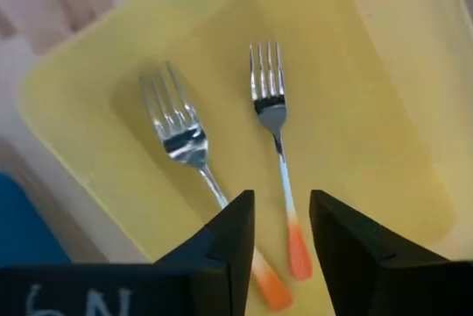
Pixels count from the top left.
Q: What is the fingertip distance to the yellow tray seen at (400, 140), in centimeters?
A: Approximately 13.9 cm
